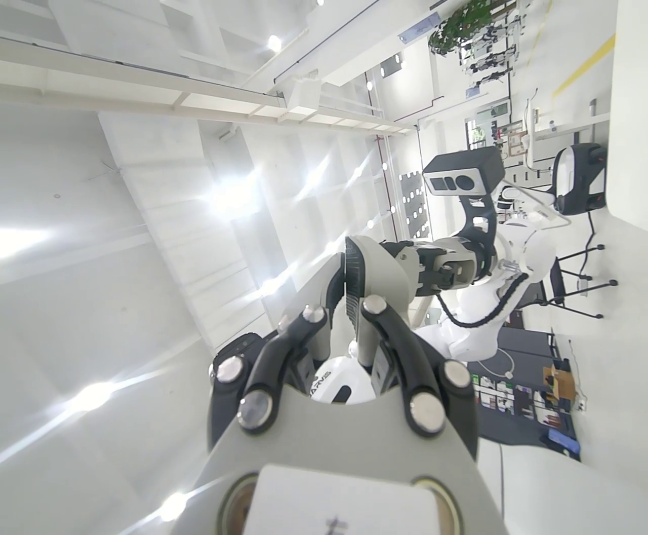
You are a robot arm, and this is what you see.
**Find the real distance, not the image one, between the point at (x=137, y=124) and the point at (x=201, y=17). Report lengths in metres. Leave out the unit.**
1.94

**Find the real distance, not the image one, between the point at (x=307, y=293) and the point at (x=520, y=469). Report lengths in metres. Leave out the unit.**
0.44

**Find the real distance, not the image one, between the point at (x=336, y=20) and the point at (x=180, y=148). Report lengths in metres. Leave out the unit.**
2.18

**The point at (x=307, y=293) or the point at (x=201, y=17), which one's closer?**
point at (x=307, y=293)

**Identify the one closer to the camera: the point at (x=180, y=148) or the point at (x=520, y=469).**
point at (x=520, y=469)

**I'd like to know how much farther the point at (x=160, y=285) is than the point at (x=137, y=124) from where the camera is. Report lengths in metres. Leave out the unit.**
0.36

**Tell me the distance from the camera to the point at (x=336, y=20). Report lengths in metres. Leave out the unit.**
2.24

